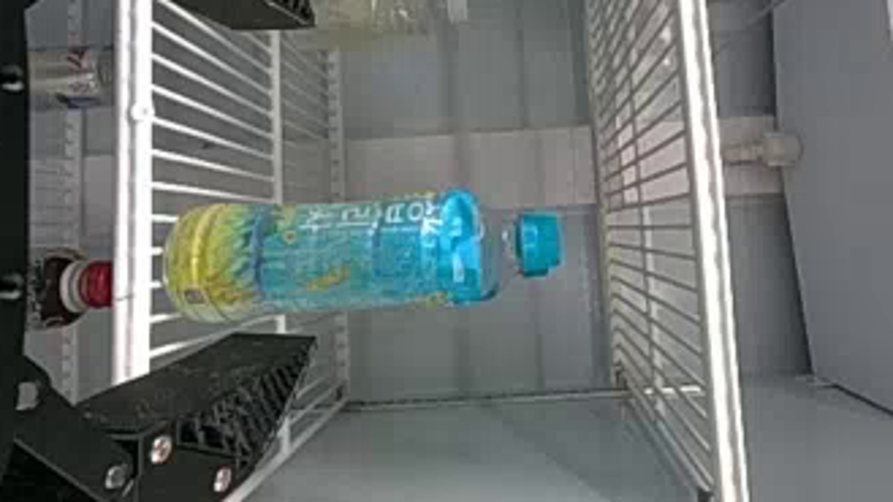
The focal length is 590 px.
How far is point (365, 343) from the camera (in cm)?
62.6
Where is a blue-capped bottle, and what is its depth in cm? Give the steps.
Pixel: (427, 251)
Opposite edges: (360, 204), (366, 307)
Size in the image = sqrt((366 - 360)**2 + (307 - 204)**2) = 103 px
Physical size ~ 5.5 cm
Distance = focal length * physical size / size in the image = 590 * 5.5 / 103 = 31.5 cm
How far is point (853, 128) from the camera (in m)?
0.50
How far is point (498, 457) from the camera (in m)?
0.44
